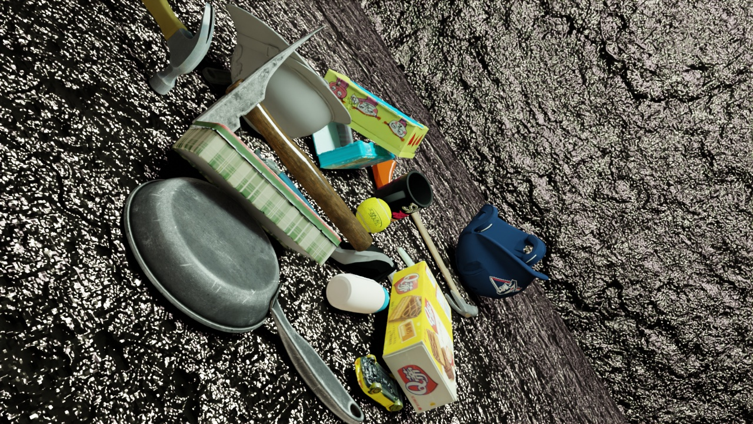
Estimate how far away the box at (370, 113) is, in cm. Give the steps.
Opposite edges: (324, 79), (422, 140)
True size ≈ 23.5 cm
Apparent size = sqrt((422 - 324)^2 + (140 - 79)^2) = 115 px
Focal length ≈ 540 px
Distance = focal length * true size / apparent size = 540 * 23.5 / 115 = 110.3 cm
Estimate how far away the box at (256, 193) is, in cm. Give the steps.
Opposite edges: (188, 128), (332, 253)
True size ≈ 22.4 cm
Apparent size = sqrt((332 - 188)^2 + (253 - 128)^2) = 191 px
Distance = focal length * true size / apparent size = 540 * 22.4 / 191 = 63.3 cm
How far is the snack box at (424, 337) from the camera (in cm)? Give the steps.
Opposite edges: (413, 264), (423, 412)
True size ≈ 22.5 cm
Apparent size = sqrt((423 - 413)^2 + (412 - 264)^2) = 148 px
Distance = focal length * true size / apparent size = 540 * 22.5 / 148 = 82.1 cm
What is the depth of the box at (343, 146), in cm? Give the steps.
Opposite edges: (317, 155), (394, 155)
True size ≈ 15.7 cm
Apparent size = 394 - 317 = 77 px
Distance = focal length * true size / apparent size = 540 * 15.7 / 77 = 110.1 cm
